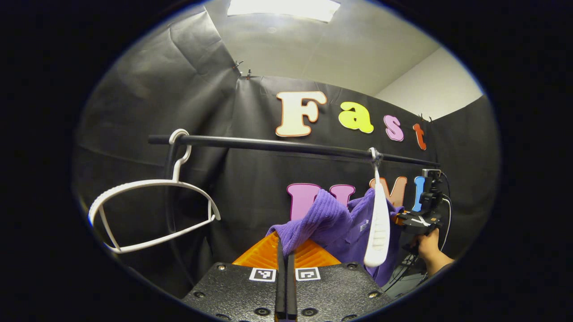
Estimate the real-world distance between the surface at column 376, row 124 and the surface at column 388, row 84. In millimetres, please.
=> around 1724 millimetres
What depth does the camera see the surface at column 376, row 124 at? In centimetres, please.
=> around 71.5 centimetres
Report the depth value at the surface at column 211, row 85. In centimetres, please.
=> around 44.3 centimetres
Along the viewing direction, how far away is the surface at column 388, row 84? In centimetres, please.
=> around 147.1 centimetres
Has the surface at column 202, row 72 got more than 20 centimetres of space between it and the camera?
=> yes
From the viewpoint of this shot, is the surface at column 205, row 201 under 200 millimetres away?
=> no
